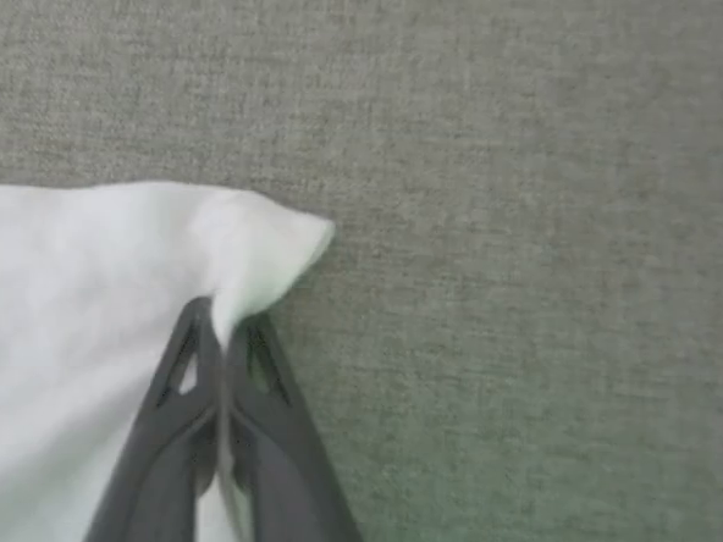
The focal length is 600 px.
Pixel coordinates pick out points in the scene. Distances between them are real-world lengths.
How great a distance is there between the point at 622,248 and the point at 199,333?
0.248ft

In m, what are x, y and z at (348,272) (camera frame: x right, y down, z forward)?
(-0.003, 0.000, 0.109)

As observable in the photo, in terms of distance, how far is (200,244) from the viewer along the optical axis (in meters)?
0.099

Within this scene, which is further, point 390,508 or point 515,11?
point 515,11

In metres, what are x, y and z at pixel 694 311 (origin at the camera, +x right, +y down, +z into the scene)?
(0.056, 0.007, 0.117)

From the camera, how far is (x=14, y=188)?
0.099m

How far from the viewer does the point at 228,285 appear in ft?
0.313

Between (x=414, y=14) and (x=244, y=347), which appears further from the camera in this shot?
(x=414, y=14)

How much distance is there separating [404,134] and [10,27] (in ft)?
0.270

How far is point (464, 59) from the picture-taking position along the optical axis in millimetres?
121

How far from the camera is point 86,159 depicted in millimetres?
106

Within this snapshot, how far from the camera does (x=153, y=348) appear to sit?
0.095 metres

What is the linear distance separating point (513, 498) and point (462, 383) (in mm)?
20

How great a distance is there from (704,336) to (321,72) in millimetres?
81

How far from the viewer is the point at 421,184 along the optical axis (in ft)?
0.375

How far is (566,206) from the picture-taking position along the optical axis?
11.7cm

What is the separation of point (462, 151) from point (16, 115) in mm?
85

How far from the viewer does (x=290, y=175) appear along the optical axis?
0.111m

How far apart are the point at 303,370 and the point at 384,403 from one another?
0.014 meters

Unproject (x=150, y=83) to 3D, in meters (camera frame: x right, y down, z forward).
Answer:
(-0.040, -0.036, 0.111)
